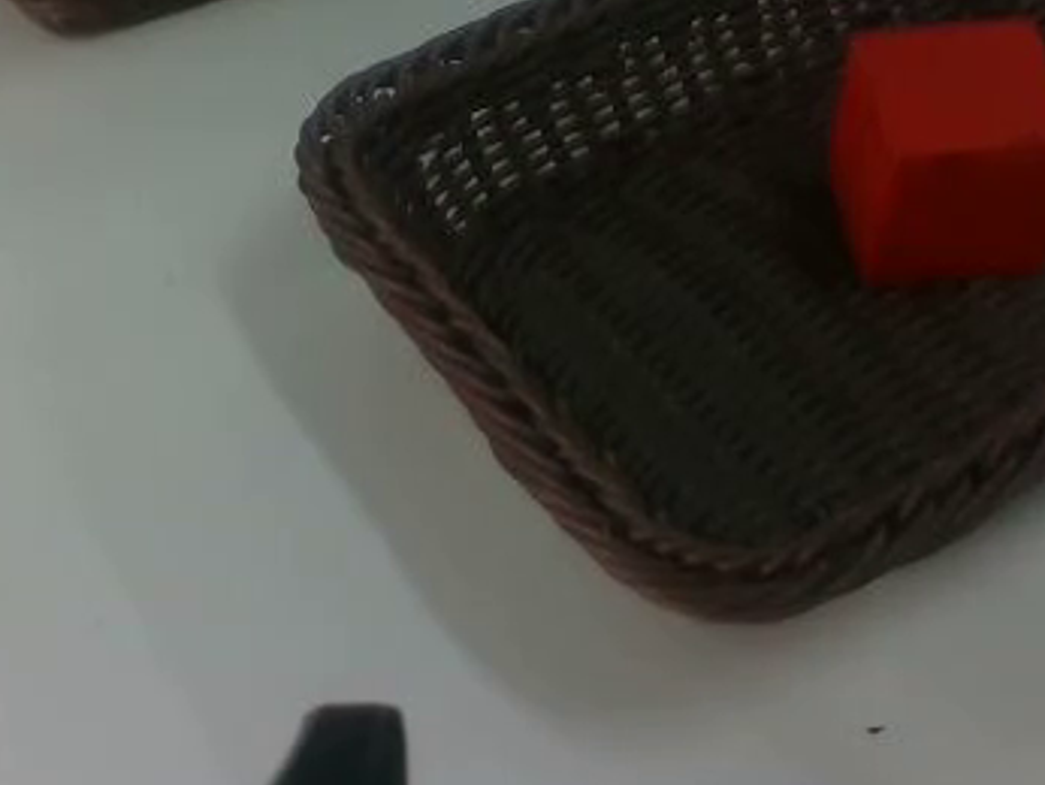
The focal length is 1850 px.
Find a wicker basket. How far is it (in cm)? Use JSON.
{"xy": [581, 197], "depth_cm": 53.0}
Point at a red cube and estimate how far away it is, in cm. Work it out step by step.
Pixel: (958, 128)
Edge pixels: (948, 27), (967, 277)
Size in the image = sqrt((967 - 948)^2 + (277 - 27)^2) = 251 px
Physical size ≈ 6.7 cm
Depth = focal length * physical size / size in the image = 1850 * 6.7 / 251 = 49.4 cm
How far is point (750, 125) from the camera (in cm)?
54.9
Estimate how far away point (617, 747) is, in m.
0.43
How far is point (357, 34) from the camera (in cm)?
60.1
